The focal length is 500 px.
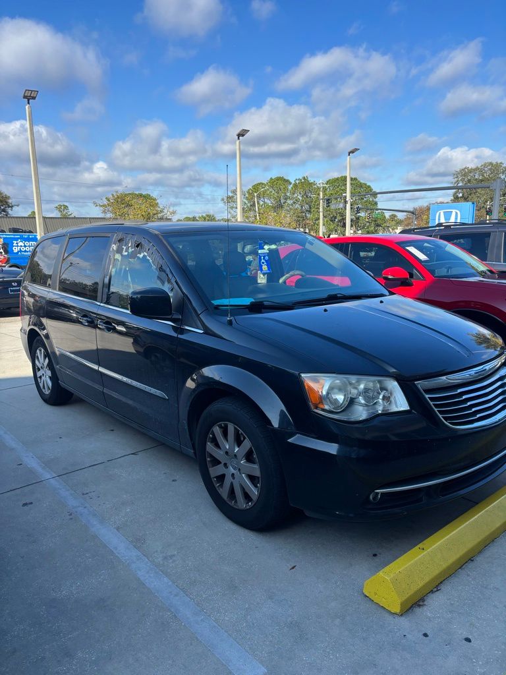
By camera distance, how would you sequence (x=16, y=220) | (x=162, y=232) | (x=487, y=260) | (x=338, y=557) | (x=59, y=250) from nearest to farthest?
(x=338, y=557) → (x=162, y=232) → (x=59, y=250) → (x=487, y=260) → (x=16, y=220)

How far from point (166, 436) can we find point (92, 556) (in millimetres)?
939

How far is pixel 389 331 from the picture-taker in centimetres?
293

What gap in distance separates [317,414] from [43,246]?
4163 mm

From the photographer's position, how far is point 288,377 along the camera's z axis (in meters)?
2.54

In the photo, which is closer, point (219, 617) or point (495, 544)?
point (219, 617)

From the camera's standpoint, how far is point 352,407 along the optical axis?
2.45 m

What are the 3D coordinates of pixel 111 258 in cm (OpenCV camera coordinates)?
(-113, -63, 404)

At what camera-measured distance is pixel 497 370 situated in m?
2.91

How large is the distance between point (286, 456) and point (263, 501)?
342 millimetres

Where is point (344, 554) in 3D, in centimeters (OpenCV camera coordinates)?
(50, 118, 274)

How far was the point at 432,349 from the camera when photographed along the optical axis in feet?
9.05

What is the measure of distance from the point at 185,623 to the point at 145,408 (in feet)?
5.42

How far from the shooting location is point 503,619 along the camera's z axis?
2225mm

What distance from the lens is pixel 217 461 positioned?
3.05m

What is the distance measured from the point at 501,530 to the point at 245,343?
1.76 meters

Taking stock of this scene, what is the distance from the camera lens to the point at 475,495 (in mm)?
3207

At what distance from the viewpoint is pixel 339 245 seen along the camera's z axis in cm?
719

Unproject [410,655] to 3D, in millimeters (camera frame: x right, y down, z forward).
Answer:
(638, 1290, 2045)

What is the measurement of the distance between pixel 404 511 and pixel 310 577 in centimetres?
58

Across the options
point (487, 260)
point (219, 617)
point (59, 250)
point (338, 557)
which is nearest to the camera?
point (219, 617)

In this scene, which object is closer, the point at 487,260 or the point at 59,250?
the point at 59,250

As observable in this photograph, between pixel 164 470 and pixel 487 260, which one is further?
pixel 487 260
